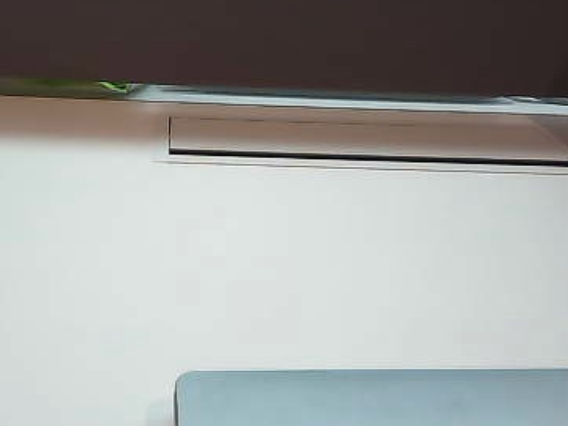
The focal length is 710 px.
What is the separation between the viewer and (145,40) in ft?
2.273

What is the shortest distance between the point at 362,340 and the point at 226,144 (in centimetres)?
28.7

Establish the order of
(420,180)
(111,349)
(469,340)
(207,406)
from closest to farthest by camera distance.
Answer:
(207,406) → (111,349) → (469,340) → (420,180)

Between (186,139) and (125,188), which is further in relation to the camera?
(186,139)

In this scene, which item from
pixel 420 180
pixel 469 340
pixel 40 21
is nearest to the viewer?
pixel 469 340

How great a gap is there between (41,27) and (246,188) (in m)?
0.277

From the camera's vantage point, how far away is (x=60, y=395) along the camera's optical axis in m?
0.346

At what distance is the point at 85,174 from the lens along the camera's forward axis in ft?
1.852

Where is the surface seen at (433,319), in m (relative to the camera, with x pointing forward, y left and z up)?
(0.442, -0.089, -0.064)

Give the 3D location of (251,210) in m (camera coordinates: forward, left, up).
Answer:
(0.541, 0.024, 0.002)

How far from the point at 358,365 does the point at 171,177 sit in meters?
0.251

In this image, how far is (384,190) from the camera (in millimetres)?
596

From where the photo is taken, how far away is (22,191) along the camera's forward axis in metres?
0.529

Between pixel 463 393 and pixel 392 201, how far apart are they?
24.6 centimetres

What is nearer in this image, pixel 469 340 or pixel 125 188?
pixel 469 340

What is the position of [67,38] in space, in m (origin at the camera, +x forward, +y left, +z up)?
(0.681, 0.211, 0.170)

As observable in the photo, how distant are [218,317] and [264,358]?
1.68 inches

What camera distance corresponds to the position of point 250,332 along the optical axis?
0.409 m

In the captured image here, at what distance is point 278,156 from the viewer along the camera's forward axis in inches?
24.97

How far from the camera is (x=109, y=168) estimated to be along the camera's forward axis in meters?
0.581

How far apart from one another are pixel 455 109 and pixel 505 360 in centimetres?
42.4

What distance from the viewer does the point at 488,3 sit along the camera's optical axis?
719mm

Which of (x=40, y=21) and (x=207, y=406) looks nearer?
(x=207, y=406)
